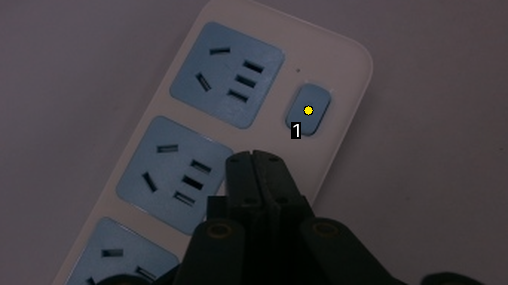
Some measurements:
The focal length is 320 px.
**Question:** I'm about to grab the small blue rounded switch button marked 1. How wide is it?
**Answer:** roughly 12 millimetres

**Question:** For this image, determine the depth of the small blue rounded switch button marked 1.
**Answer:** roughly 116 millimetres

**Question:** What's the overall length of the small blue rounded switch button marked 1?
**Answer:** roughly 18 millimetres

